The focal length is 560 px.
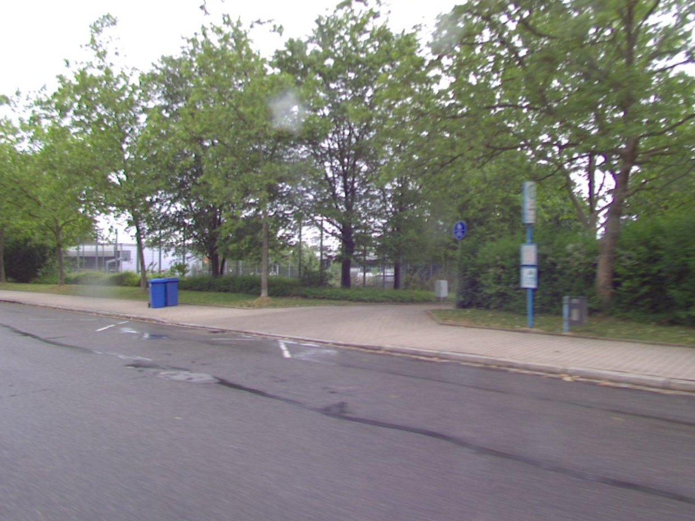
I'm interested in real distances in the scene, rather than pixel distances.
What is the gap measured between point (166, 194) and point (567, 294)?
19.6m

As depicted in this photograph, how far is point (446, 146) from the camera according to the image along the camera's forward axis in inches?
647

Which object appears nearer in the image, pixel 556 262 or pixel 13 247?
pixel 556 262

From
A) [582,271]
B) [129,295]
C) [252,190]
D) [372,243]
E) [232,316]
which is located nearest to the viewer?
[582,271]

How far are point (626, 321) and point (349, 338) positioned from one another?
21.9ft

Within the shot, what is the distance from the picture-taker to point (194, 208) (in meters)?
31.3

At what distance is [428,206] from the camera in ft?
106

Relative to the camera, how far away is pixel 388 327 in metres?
13.9

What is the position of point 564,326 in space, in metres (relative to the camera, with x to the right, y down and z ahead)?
(5.11, 1.50, 13.00)

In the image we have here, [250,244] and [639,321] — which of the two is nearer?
[639,321]

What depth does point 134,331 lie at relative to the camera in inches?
571

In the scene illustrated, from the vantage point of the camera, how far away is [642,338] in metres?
11.2

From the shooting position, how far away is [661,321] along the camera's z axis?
42.5 ft

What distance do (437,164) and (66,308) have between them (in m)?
15.6

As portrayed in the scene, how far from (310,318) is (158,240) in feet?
62.2

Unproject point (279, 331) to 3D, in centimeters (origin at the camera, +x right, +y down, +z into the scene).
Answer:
(-171, 176, 1422)

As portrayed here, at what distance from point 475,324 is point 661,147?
19.7ft

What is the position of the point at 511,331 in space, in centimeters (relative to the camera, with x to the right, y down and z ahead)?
(375, 158, 1264)

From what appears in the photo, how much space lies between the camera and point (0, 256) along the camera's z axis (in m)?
41.5

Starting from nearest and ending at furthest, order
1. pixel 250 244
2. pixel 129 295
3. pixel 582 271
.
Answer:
pixel 582 271 → pixel 250 244 → pixel 129 295

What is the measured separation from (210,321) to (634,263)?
39.0 ft

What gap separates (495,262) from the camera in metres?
16.3

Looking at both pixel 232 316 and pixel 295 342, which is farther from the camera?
pixel 232 316
